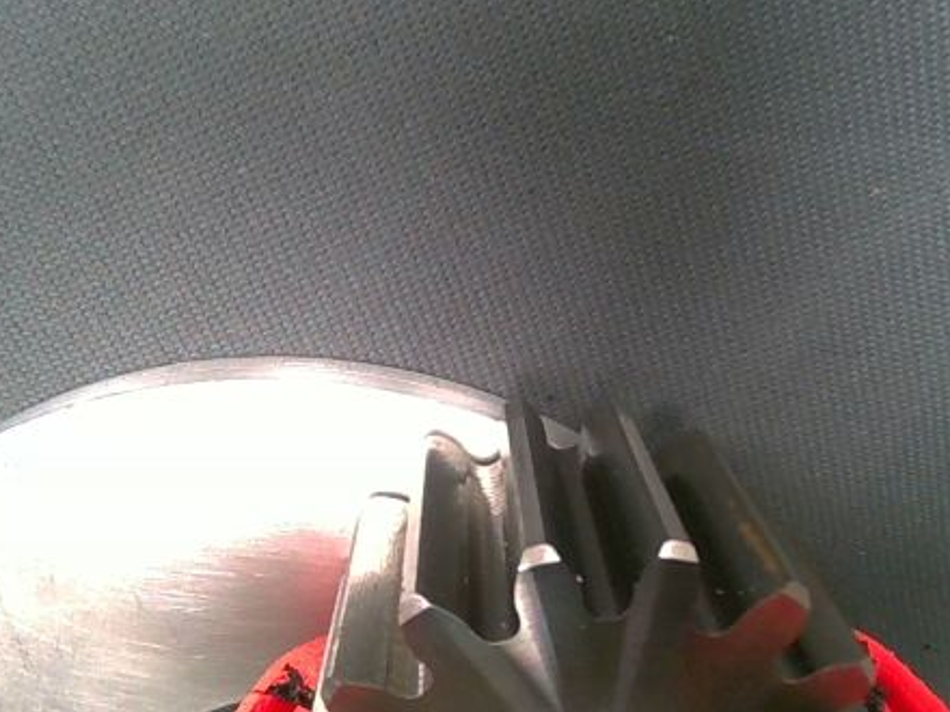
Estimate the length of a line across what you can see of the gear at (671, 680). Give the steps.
True size ≈ 4.5 cm
Edges: (322, 680), (869, 680)
Size in pixels = 869 - 322 = 547 px
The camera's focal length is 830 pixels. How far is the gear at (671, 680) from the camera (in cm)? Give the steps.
Depth = focal length * true size / size in pixels = 830 * 4.5 / 547 = 6.8 cm
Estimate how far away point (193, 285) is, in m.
0.090
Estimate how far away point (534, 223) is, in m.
0.090
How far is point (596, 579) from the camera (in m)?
0.068
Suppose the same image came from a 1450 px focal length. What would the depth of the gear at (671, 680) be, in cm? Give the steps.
Depth = focal length * true size / size in pixels = 1450 * 4.5 / 547 = 11.9 cm
